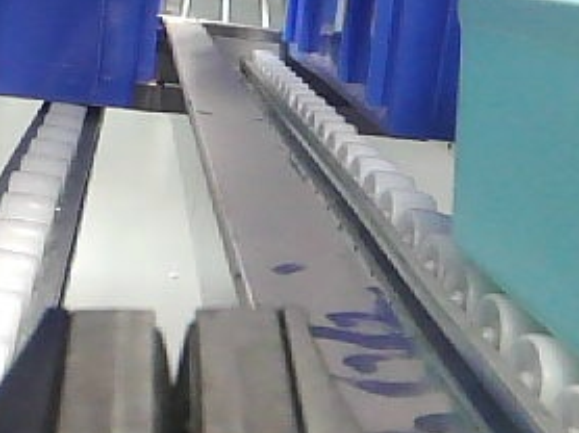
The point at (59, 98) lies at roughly 63.0 cm from the camera.
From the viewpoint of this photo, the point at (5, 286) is 37.2 cm away.
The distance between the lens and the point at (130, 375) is 10.0 cm.
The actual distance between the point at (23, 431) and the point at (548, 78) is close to 28.9 cm.
